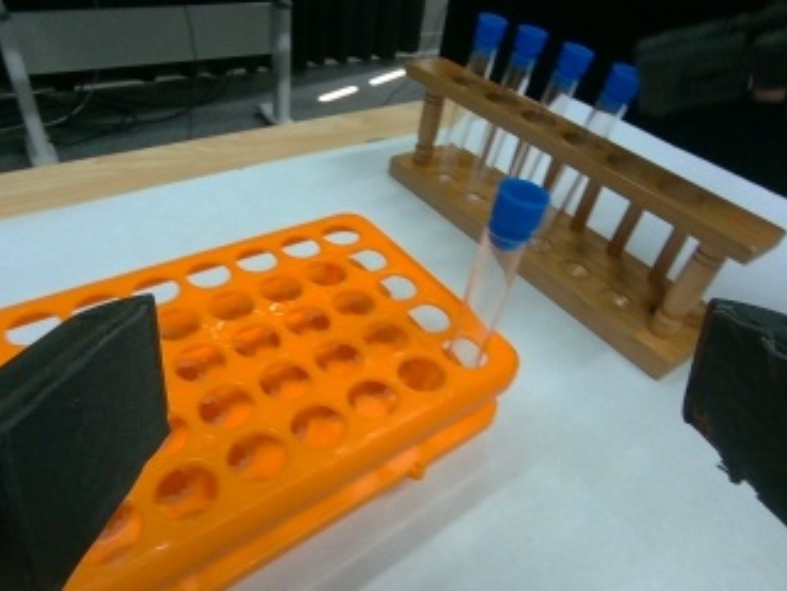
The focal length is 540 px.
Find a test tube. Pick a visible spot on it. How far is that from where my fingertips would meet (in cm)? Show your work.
Where the fingertips would meet: at (419, 332), depth ~ 11.4 cm
Test tube: at (520, 203), depth ~ 16.1 cm
Ahead = object depth - fingertip depth = 16.1 - 11.4 = 4.7 cm
Right of the fingertips ~ 3.5 cm
Down from the fingertips ~ -3.6 cm
Total distance = sqrt(ahead**2 + right**2 + down**2) = sqrt(4.7**2 + 3.5**2 + (-3.6)**2) = 6.9 cm
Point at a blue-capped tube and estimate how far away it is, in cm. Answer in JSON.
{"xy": [532, 38], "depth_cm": 30.0}
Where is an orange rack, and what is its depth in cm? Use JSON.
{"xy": [325, 400], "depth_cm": 18.5}
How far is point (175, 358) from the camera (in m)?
0.192
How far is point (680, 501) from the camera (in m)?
0.227
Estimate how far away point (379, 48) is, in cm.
250.8
